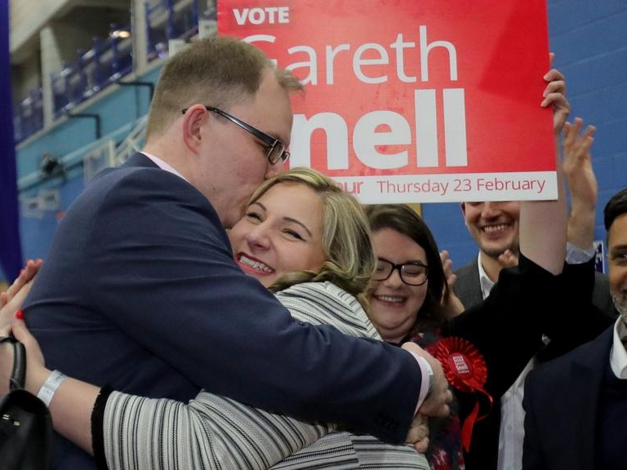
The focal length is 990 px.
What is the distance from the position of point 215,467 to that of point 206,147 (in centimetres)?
57

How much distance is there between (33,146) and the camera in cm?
1590

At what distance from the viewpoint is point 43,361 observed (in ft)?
5.08

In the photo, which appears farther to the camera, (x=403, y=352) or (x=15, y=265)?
(x=15, y=265)

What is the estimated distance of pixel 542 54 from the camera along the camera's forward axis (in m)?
2.42

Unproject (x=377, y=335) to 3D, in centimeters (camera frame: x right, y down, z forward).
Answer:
(12, 18, 179)

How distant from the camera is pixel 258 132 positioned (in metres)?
1.77

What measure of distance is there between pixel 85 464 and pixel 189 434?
19 cm

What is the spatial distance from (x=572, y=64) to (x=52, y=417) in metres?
3.88

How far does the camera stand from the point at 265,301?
149cm

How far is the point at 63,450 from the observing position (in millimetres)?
1533

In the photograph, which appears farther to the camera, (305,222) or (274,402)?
(305,222)

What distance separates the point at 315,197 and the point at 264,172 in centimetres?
23

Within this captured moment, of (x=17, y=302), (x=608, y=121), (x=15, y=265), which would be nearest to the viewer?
(x=17, y=302)

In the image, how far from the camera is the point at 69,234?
1.54m

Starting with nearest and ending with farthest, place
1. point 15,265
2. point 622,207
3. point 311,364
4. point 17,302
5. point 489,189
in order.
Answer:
point 311,364
point 17,302
point 489,189
point 622,207
point 15,265

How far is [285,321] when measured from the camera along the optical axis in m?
1.48

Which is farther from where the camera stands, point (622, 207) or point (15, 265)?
point (15, 265)

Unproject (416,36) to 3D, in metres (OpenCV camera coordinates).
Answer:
(0.25, -0.49, 2.45)

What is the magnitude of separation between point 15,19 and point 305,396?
54.3ft

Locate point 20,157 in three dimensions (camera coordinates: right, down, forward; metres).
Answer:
(-4.99, -1.33, 16.77)

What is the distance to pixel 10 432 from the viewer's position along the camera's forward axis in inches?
54.5

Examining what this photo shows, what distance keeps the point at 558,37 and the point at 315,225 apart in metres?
3.32
